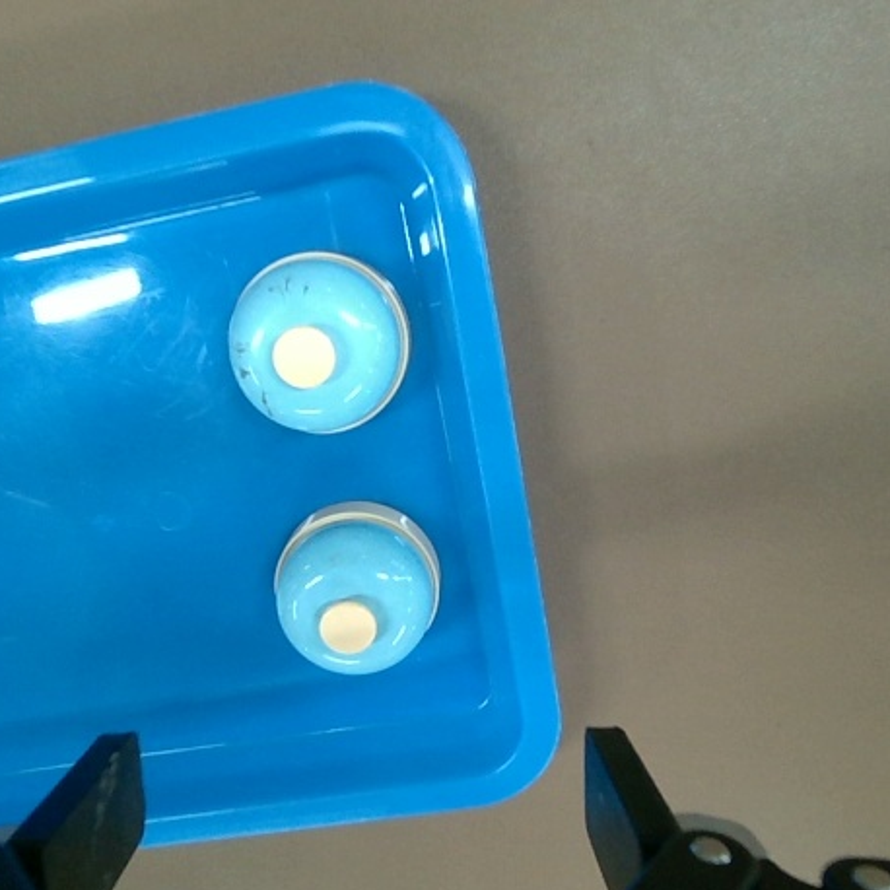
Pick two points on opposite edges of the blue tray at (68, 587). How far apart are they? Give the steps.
Real size ≈ 26.5 cm
Opposite edges: (93, 142), (180, 840)
Size in pixels = √((180 − 93)² + (840 − 142)²) = 703 px
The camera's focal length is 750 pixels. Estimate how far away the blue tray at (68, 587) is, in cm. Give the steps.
Distance = focal length × real size ÷ size in pixels = 750 × 26.5 ÷ 703 = 28.3 cm
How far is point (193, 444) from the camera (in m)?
0.29
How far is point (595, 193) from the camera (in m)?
0.26
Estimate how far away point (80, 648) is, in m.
0.32
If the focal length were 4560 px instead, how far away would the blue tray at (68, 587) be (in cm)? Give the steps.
Distance = focal length × real size ÷ size in pixels = 4560 × 26.5 ÷ 703 = 171.9 cm
